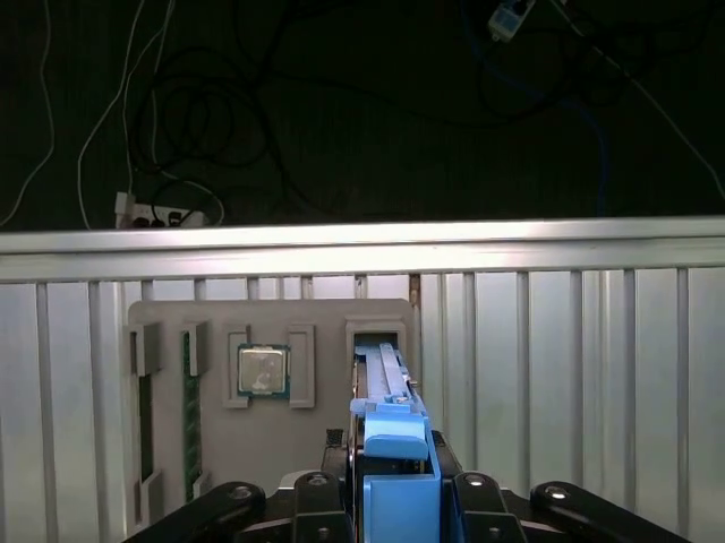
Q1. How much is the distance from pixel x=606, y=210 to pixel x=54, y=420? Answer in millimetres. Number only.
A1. 1244

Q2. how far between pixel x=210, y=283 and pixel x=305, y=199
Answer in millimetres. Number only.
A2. 855

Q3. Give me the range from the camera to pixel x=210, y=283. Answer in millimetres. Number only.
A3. 332

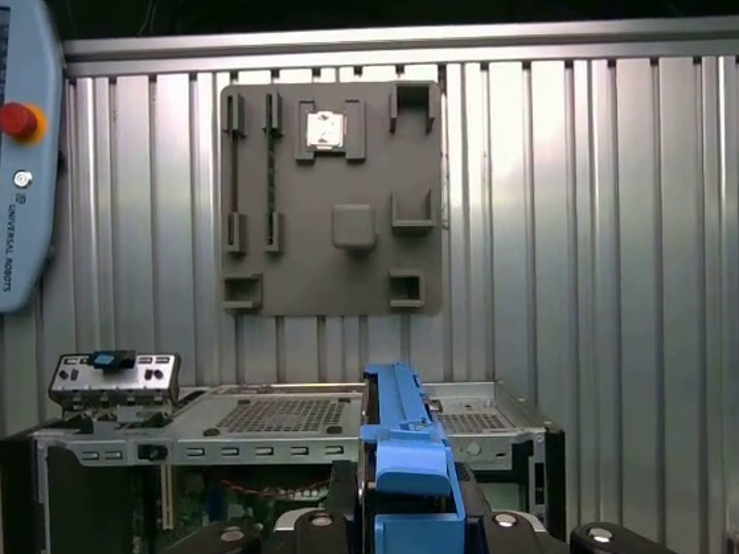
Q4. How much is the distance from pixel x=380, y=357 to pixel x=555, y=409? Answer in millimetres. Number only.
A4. 172

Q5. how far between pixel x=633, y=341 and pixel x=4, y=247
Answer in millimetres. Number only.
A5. 585

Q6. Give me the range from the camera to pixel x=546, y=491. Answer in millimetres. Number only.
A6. 322

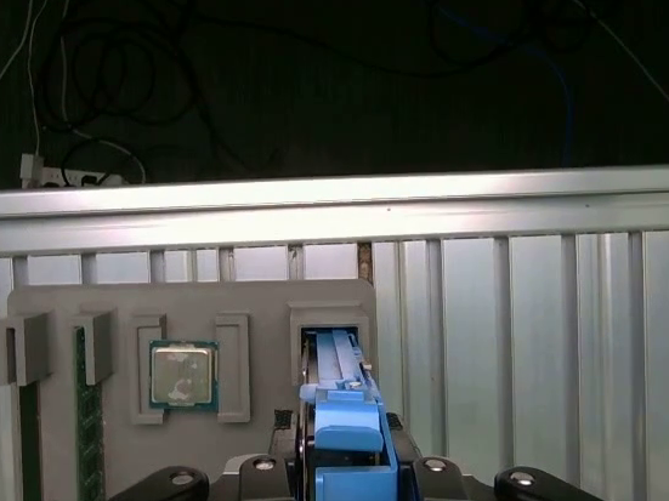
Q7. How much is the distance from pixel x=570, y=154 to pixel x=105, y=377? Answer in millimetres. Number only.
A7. 1169

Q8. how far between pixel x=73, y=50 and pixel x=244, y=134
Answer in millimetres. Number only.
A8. 440

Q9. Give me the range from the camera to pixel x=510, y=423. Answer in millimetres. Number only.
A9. 292

